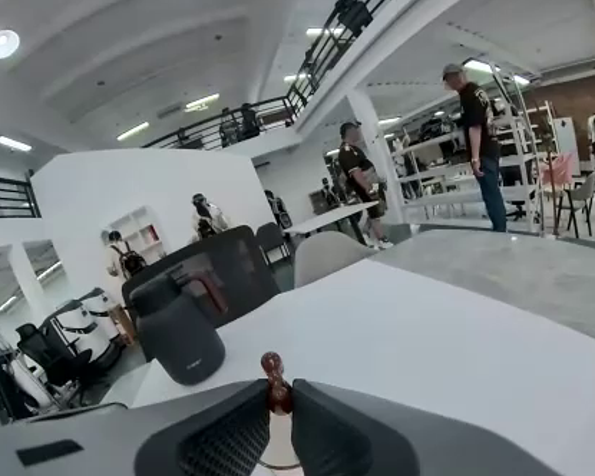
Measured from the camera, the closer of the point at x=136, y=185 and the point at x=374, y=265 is the point at x=374, y=265.
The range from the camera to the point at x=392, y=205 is 3.5 m.
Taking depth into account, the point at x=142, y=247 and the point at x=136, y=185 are 1.0 m apart.
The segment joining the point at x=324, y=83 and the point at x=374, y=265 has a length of 4.0 m.
